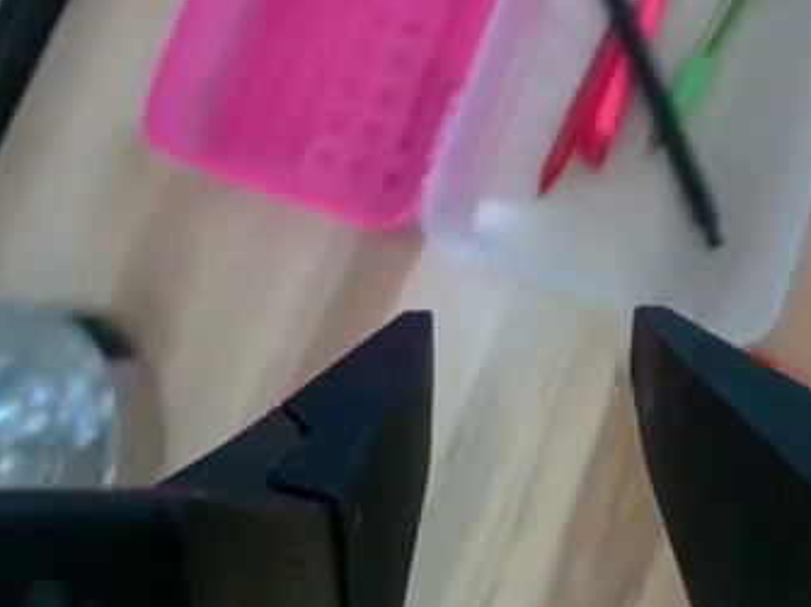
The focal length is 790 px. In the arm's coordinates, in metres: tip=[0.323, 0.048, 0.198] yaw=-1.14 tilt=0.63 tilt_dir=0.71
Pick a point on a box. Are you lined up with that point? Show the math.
Box: at (606, 228)
Going straight down, the gripper lands at: (600, 390)
Gap right in the picture ≈ 0.006 m
Gap up in the picture ≈ 0.062 m
Picture right, in the arm's axes = (cos(yaw), sin(yaw)) = (cos(-1.14), sin(-1.14)) = (0.418, -0.909)
Picture up, in the arm's axes = (-sin(yaw), cos(yaw)) = (0.909, 0.418)
Move = gap right · picture right + gap up · picture up = 0.006 · (0.418, -0.909) + 0.062 · (0.909, 0.418) = (0.059, 0.020) m
New position = tip + move = (0.323, 0.048) + (0.059, 0.020) = (0.382, 0.068) m
Length of the move = √(0.059² + 0.020²) = 0.062 m
Lined up (within 0.02 m)? 0.062 ≥ 0.02, so no
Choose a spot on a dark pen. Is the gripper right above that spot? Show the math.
Dark pen: at (650, 83)
Going straight down, the gripper lands at: (600, 390)
Gap right in the picture ≈ 0.026 m
Gap up in the picture ≈ 0.116 m
Picture right, in the arm's axes = (cos(yaw), sin(yaw)) = (cos(-1.14), sin(-1.14)) = (0.418, -0.909)
Picture up, in the arm's axes = (-sin(yaw), cos(yaw)) = (0.909, 0.418)
Move = gap right · picture right + gap up · picture up = 0.026 · (0.418, -0.909) + 0.116 · (0.909, 0.418) = (0.116, 0.025) m
New position = tip + move = (0.323, 0.048) + (0.116, 0.025) = (0.439, 0.073) m
Length of the move = √(0.116² + 0.025²) = 0.119 m
Lined up (within 0.02 m)? 0.119 ≥ 0.02, so no
